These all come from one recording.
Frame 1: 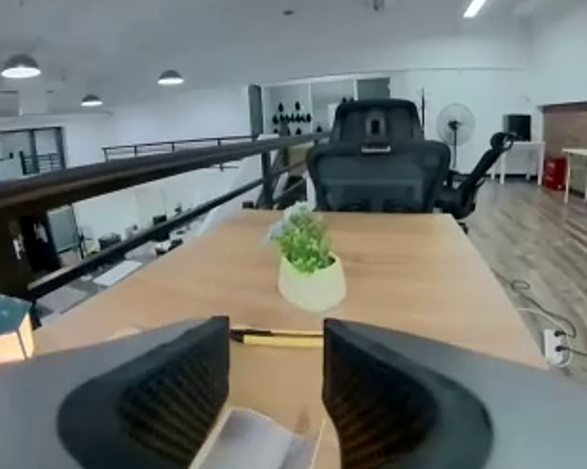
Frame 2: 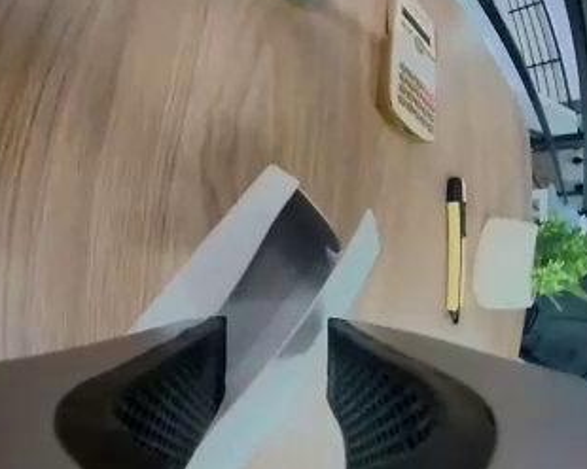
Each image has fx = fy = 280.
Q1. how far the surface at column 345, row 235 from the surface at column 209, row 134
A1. approx. 0.4 feet

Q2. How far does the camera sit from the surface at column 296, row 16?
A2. approx. 0.5 feet

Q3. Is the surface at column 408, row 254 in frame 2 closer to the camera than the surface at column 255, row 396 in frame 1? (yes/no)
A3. yes

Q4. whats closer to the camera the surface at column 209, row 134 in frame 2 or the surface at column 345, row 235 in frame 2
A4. the surface at column 209, row 134 in frame 2

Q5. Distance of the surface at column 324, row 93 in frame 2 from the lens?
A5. approx. 0.6 feet

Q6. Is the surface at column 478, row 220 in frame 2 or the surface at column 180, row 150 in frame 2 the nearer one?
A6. the surface at column 180, row 150 in frame 2

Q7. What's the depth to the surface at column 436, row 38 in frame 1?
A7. approx. 12.9 feet

